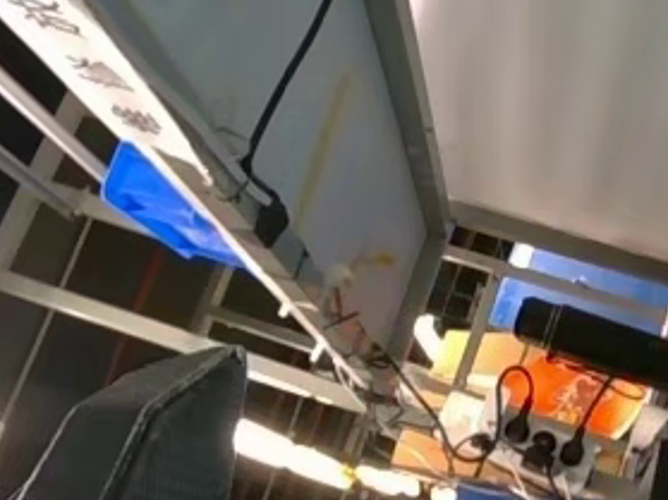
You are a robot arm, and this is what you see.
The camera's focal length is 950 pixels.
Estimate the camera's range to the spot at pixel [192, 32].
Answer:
54.4 cm
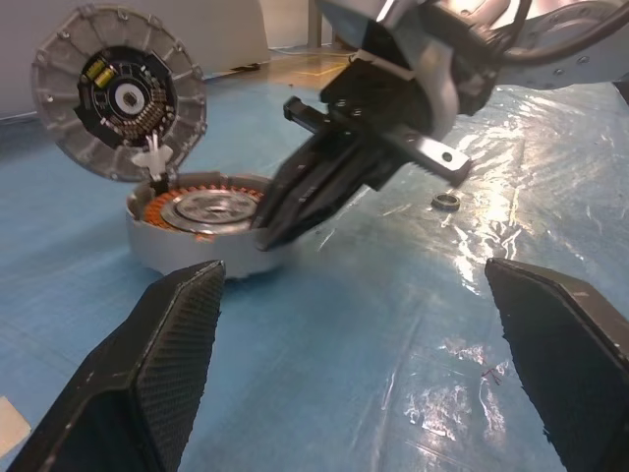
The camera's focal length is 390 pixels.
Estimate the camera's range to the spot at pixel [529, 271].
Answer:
8.3 cm
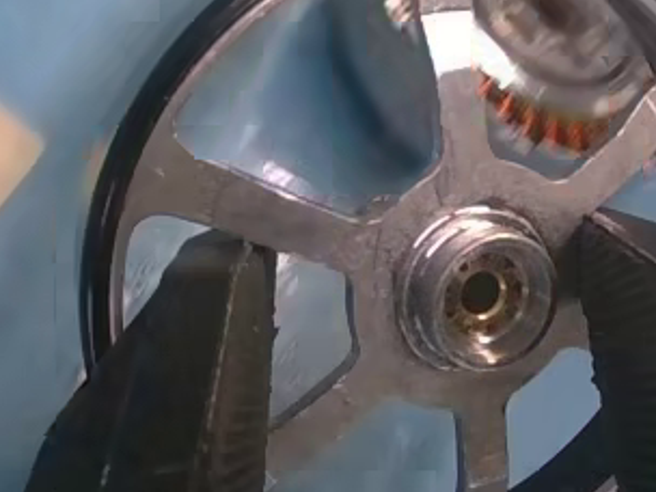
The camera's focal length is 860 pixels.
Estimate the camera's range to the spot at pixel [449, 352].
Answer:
9.7 cm
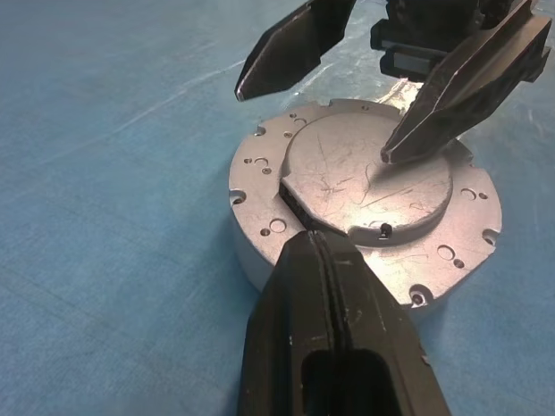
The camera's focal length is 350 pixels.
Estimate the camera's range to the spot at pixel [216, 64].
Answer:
27.0 cm
